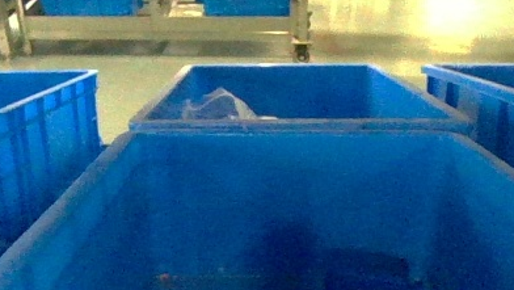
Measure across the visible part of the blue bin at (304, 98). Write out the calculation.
True span ≈ 33.9 cm
Opposite edges: (160, 97), (434, 99)
Span in pixels = √((434 - 160)² + (99 - 97)²) = 274 px
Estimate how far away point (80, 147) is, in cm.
85.9
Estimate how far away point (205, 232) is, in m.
0.533
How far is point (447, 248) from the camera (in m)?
0.484
